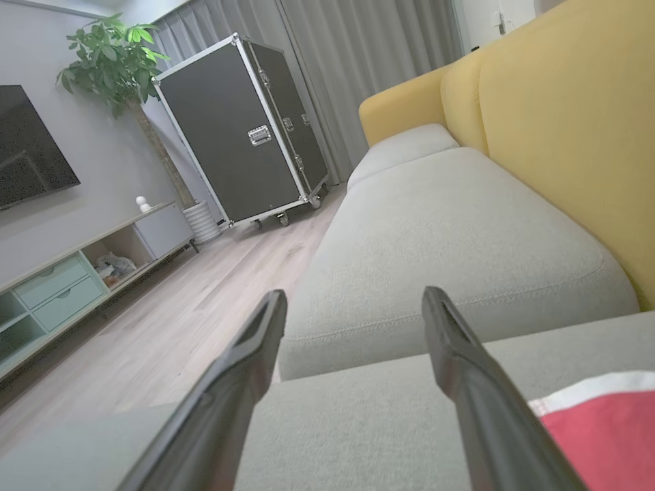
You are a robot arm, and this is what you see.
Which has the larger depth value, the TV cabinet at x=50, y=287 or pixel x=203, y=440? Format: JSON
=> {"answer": "TV cabinet at x=50, y=287"}
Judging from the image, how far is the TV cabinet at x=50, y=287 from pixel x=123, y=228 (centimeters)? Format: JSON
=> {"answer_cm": 70.1}
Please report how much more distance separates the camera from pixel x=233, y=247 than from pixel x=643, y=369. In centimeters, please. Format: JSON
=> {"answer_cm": 255.3}
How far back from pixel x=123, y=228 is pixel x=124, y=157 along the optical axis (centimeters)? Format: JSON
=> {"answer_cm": 57.2}
